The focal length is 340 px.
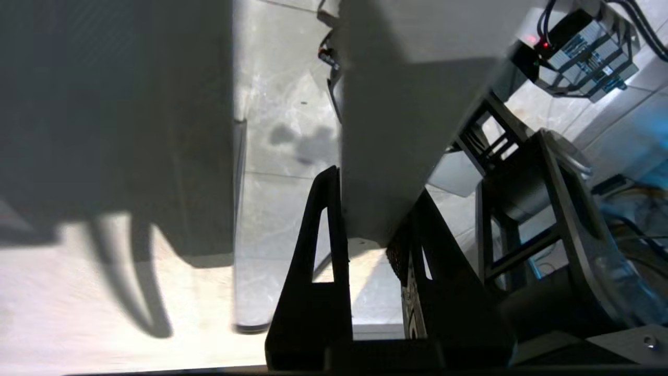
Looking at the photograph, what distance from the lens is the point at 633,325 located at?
0.945 feet

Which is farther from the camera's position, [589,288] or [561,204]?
[561,204]

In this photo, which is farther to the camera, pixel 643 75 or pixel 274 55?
pixel 643 75

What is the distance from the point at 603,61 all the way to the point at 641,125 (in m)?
0.642

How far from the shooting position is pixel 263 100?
86.8cm

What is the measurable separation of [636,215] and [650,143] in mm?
387

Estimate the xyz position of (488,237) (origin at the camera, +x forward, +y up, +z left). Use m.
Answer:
(0.503, -0.074, -0.229)

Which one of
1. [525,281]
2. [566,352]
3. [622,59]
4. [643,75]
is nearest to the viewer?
[566,352]

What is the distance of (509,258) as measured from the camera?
432mm

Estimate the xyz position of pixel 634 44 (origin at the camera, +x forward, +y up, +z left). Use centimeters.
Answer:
(65.0, 28.2, -58.5)

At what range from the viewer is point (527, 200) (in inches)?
22.30

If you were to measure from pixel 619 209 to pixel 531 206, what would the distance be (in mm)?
1134

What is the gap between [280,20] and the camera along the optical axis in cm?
71.9

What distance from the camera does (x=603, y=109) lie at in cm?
101.1

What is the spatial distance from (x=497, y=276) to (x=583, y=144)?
95.9cm

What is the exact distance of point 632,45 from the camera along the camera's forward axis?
2.108 ft

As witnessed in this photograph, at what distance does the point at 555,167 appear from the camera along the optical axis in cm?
48.1

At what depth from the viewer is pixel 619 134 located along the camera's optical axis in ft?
3.564

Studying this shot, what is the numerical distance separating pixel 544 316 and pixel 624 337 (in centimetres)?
9.0

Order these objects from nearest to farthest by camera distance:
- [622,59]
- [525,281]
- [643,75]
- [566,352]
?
[566,352], [525,281], [622,59], [643,75]

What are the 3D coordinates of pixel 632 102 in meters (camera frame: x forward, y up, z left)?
(0.996, 0.259, -0.889)

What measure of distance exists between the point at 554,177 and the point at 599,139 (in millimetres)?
864

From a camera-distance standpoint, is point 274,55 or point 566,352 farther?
point 274,55
